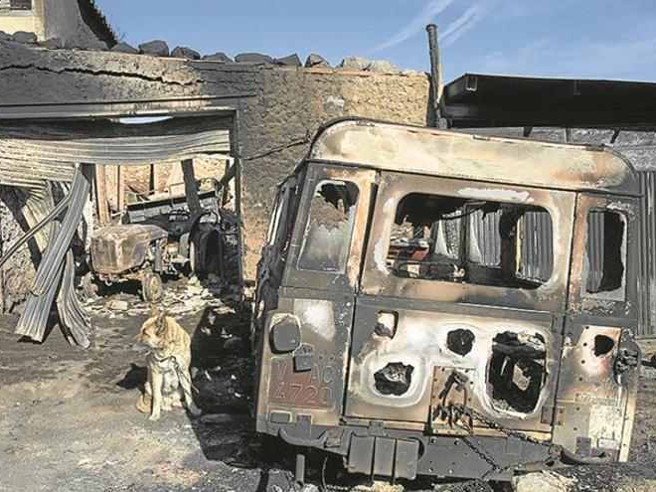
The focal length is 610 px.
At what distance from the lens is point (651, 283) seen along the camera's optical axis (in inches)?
312

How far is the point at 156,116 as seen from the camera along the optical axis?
7.48 meters

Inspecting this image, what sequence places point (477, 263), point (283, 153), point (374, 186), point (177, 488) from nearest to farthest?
point (374, 186) → point (177, 488) → point (477, 263) → point (283, 153)

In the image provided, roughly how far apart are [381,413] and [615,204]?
1.64 metres

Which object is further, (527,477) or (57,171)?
(57,171)

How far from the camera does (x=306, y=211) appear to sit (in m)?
3.21

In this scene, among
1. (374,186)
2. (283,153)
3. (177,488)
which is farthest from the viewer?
(283,153)

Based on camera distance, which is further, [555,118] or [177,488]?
[555,118]

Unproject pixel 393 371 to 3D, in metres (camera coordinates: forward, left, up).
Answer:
(4.40, -0.46, -0.90)

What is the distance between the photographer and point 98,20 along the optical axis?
14.6m

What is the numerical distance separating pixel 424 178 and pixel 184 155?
5329 millimetres

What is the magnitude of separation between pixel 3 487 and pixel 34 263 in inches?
231

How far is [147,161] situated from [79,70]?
1.40 metres

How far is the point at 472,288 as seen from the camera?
3.28m

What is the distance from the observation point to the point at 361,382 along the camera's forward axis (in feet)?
10.6

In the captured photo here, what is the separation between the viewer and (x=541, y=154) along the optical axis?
10.6ft

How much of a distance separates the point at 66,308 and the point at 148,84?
2.89m

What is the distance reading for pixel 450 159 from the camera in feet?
10.5

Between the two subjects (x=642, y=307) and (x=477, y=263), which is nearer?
(x=477, y=263)

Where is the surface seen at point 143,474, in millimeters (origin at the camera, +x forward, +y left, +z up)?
(3931, 1212, -1504)

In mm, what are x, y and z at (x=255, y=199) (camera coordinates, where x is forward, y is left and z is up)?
(7663, 915, 591)

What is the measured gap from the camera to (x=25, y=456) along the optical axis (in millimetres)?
4155

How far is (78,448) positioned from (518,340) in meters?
3.19
